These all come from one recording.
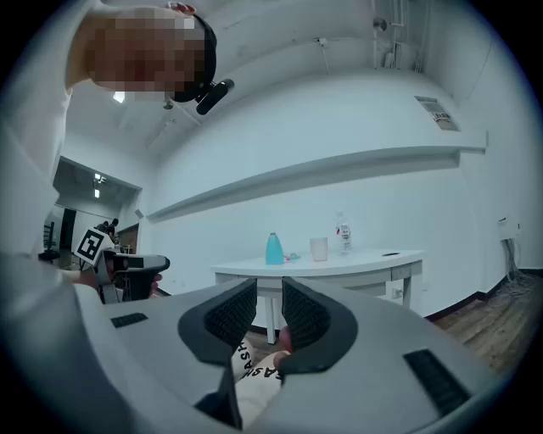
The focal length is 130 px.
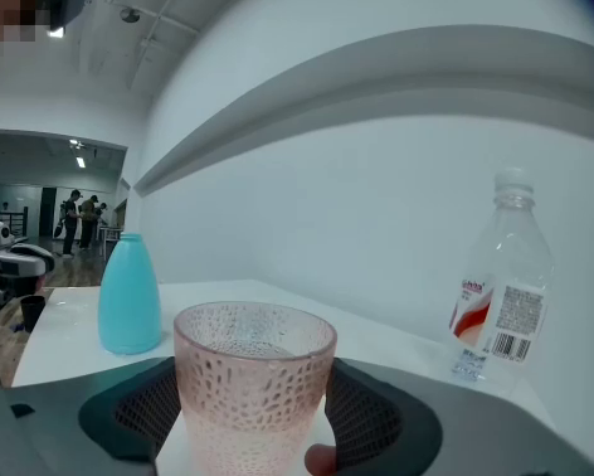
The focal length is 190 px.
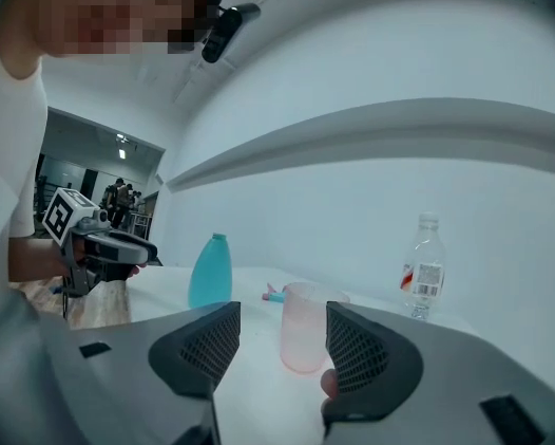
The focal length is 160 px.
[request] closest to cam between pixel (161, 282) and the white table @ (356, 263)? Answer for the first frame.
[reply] The white table @ (356, 263).
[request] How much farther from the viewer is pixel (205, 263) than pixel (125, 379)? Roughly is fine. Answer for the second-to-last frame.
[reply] Pixel (205, 263) is farther by 94 centimeters.
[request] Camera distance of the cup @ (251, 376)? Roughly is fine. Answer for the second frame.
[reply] I'd say 5 centimeters.
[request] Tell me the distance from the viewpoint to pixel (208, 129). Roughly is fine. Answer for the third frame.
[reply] 158 centimeters.
